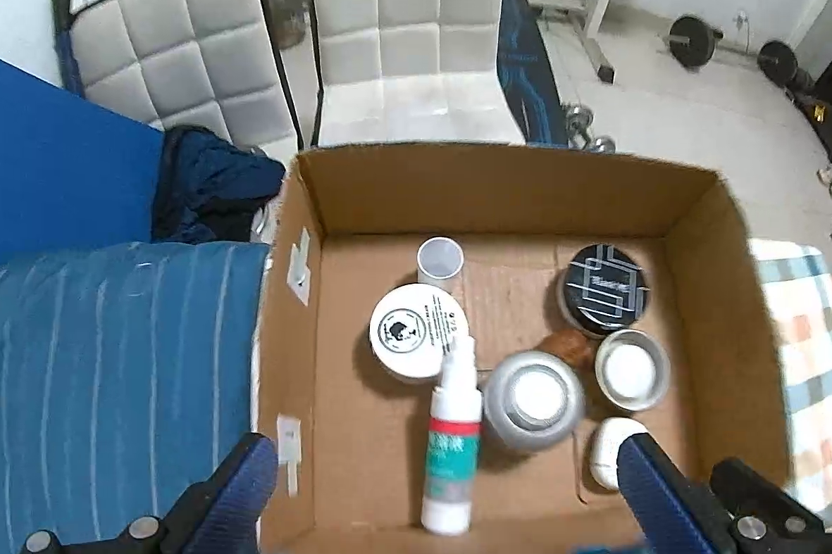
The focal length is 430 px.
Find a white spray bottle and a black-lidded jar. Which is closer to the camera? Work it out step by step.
White spray bottle: at (455, 407), depth ≈ 26.7 cm
Black-lidded jar: at (604, 293), depth ≈ 32.6 cm
Depths: 26.7 < 32.6
Closer to the camera: white spray bottle
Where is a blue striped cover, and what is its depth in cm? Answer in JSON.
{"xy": [87, 385], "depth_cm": 28.3}
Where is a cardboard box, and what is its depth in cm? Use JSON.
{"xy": [521, 210], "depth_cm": 34.1}
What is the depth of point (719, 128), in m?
1.519
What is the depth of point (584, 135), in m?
1.311
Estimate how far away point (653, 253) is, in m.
0.377
